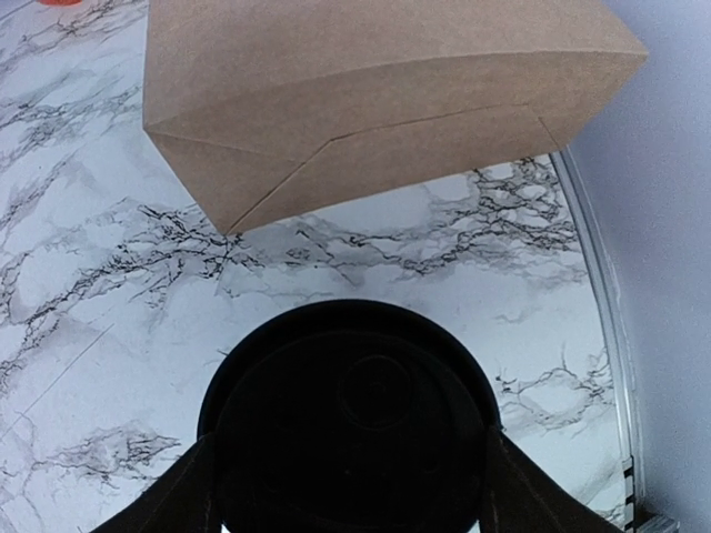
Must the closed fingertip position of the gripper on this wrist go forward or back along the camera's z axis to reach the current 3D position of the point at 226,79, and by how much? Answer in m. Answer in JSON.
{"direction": "forward", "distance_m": 0.029}

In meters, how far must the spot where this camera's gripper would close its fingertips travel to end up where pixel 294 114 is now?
0.122

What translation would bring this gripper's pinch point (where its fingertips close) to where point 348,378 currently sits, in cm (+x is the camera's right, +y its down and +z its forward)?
(-0.1, -2.3, 0.1)

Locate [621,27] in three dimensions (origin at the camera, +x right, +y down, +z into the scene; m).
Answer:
(0.160, -0.137, 0.152)

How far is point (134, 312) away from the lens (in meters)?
0.219

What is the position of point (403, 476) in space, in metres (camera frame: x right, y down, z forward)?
(0.015, 0.054, 0.086)

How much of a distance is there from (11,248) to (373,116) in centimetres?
28.6

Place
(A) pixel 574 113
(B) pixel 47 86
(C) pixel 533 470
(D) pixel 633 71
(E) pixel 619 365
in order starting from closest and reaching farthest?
(C) pixel 533 470
(D) pixel 633 71
(A) pixel 574 113
(E) pixel 619 365
(B) pixel 47 86

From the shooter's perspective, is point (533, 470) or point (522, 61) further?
point (522, 61)

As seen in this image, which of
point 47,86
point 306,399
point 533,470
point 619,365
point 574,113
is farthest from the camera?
point 47,86

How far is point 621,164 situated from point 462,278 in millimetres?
154

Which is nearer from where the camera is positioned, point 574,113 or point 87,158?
point 574,113

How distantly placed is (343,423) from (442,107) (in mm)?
144

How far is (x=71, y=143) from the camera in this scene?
0.241m

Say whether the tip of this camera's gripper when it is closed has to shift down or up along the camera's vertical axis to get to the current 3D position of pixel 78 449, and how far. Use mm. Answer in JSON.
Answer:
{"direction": "down", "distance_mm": 75}

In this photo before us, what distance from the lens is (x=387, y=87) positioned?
14.1 centimetres

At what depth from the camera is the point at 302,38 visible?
0.419ft

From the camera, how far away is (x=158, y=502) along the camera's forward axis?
0.060 metres

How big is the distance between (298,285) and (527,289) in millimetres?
150

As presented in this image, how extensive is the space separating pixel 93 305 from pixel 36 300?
0.057m

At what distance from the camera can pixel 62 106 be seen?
0.816ft

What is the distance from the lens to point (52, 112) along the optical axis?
0.810 feet

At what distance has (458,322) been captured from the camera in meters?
0.230

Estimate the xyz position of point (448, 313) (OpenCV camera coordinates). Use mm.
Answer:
(63, 31, 231)

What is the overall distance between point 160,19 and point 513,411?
0.295m

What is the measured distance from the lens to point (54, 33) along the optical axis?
10.51 inches

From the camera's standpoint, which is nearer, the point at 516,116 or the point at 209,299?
the point at 516,116
